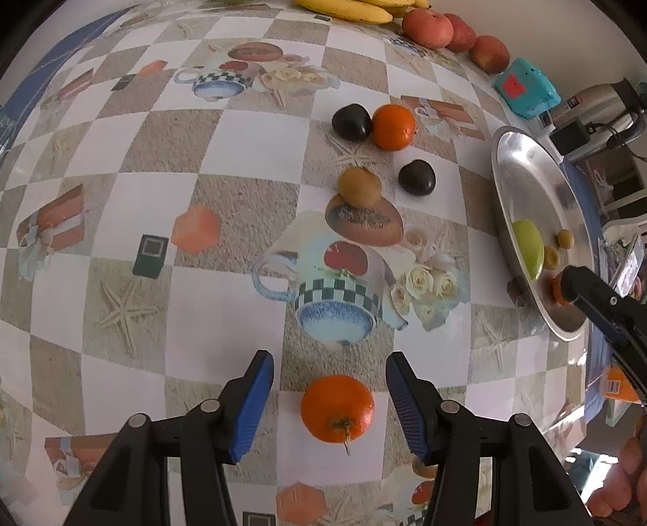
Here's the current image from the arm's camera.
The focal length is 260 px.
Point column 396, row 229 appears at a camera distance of 16.6 cm.
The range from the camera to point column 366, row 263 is 15.4 cm.
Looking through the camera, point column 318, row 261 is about 14.8 cm away.
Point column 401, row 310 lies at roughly 15.3 cm from the camera.
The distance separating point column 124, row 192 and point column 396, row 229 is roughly 18.5 cm.
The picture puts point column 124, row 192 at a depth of 13.0 cm.
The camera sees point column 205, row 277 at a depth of 13.1 cm.
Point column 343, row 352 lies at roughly 13.9 cm from the camera.
